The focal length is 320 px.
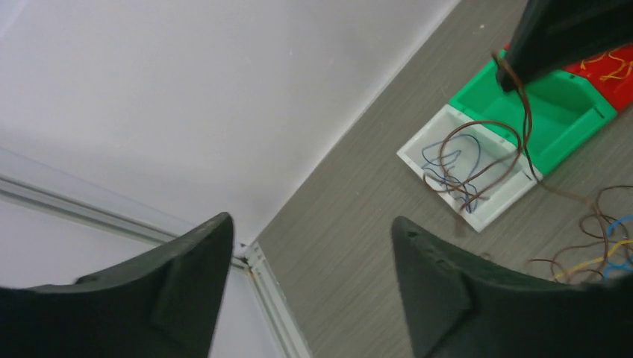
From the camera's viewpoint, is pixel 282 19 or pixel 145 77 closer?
pixel 145 77

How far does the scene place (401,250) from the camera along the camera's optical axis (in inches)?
5.10

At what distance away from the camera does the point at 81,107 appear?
1.765 ft

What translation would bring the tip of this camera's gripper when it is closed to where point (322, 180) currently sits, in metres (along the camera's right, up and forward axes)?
(0.018, 0.018, 0.628)

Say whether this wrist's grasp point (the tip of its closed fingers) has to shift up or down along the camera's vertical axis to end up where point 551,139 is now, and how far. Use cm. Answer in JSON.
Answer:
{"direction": "up", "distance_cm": 8.3}

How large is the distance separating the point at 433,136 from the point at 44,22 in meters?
0.627

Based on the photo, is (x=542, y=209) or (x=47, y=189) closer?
(x=542, y=209)

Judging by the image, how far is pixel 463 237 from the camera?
0.517 meters

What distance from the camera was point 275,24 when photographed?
61.5cm

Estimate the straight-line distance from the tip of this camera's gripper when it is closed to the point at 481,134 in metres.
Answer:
0.441

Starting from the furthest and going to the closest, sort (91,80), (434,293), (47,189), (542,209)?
1. (47,189)
2. (91,80)
3. (542,209)
4. (434,293)

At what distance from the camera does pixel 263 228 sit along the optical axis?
0.842 meters

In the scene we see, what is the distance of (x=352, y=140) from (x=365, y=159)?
73 millimetres

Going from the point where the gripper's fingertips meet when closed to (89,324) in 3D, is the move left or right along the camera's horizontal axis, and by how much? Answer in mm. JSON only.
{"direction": "left", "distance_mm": 37}

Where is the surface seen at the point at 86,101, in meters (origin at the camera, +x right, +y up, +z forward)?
(-0.387, 0.135, 0.537)

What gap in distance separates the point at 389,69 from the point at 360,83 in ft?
0.266

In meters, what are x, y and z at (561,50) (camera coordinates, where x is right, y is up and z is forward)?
(0.137, 0.073, 0.178)

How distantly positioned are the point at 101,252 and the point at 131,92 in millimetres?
290

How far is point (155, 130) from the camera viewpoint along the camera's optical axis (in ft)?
2.005

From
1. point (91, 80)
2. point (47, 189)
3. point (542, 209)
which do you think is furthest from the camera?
point (47, 189)

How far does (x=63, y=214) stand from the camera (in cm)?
57.7

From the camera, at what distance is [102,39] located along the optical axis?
0.507 meters

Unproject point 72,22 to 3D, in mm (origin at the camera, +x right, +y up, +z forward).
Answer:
(-368, 240, 481)

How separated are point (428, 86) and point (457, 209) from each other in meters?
0.319

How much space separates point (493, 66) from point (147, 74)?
58.8cm

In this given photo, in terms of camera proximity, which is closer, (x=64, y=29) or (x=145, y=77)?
(x=64, y=29)

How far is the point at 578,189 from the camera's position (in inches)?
17.59
